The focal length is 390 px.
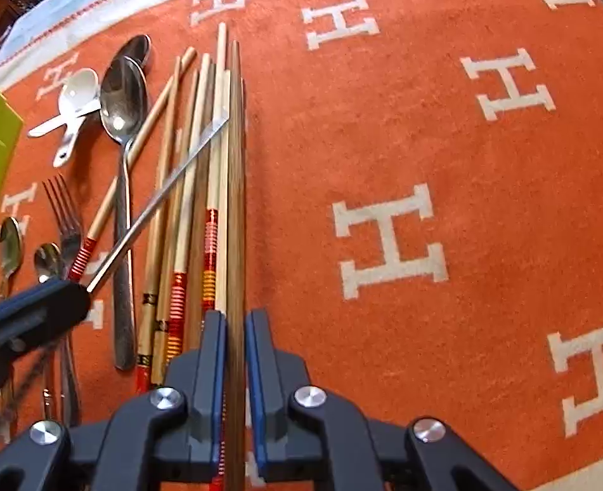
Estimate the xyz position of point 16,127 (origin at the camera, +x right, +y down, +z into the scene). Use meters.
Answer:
(-0.256, -0.106, 0.271)

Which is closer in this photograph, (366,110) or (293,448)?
(293,448)

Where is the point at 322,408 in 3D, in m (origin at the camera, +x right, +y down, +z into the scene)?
(0.005, 0.035, 0.079)

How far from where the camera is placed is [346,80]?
201 millimetres

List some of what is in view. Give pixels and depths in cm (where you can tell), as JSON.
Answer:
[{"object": "brown wooden chopstick", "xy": [234, 227]}, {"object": "orange cloth", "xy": [455, 164], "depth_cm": 17.1}]

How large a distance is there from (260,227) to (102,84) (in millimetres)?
161

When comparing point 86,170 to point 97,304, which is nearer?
point 97,304

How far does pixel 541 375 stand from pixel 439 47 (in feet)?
0.576

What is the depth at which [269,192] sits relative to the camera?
189 millimetres

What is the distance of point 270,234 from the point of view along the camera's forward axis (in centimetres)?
18.2

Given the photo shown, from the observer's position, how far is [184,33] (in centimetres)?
25.3

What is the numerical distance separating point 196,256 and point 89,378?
0.091 metres

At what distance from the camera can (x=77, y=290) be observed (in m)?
0.137

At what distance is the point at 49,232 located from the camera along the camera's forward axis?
0.723 ft

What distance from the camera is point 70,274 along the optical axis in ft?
0.652

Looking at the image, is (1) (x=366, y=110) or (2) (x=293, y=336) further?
(1) (x=366, y=110)

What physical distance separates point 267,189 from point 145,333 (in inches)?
3.64

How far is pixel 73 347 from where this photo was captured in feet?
0.611
